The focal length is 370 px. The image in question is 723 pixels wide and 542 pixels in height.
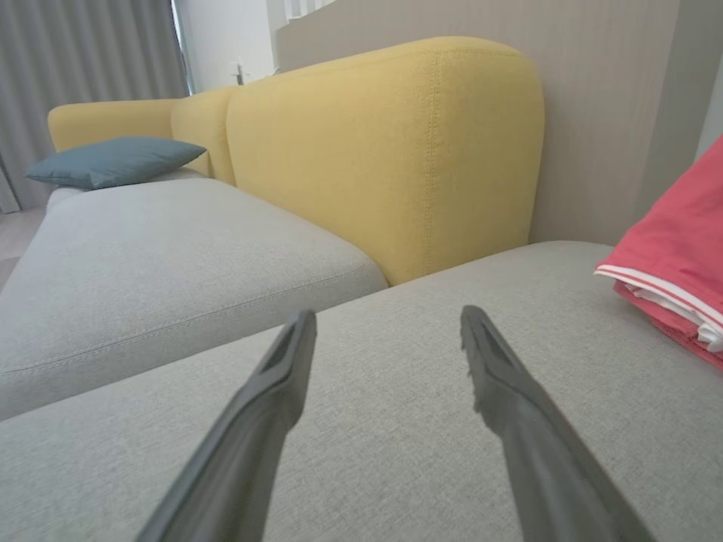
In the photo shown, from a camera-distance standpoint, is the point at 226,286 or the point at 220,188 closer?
the point at 226,286

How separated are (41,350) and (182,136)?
198.5cm

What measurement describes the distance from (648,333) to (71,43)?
12.425 feet

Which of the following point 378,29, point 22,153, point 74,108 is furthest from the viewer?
point 22,153

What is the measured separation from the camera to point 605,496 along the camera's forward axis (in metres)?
0.05

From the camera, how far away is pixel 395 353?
300 mm

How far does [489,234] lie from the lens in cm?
65.5

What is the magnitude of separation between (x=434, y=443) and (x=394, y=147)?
1.619ft

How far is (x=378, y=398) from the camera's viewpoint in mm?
251

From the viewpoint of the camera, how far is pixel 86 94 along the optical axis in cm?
287.8

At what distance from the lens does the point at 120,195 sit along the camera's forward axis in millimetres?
1132

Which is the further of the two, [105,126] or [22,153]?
[22,153]

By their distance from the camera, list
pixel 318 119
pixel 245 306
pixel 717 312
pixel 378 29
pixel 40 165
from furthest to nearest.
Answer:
pixel 40 165 → pixel 378 29 → pixel 318 119 → pixel 245 306 → pixel 717 312

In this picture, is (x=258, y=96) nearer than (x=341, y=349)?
No

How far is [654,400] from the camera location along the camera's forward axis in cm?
23.2

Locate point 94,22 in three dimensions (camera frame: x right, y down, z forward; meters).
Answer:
(-1.951, -1.822, 2.775)

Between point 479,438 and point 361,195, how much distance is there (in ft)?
1.81

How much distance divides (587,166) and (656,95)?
14.5 centimetres

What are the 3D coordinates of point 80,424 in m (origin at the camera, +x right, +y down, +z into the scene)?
(-0.201, 0.110, 0.265)

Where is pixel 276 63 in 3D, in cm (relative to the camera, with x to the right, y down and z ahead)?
(-36.6, -90.3, 165.0)

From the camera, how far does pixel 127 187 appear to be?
48.34 inches

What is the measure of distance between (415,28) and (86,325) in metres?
0.94

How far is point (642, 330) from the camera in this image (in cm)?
31.1
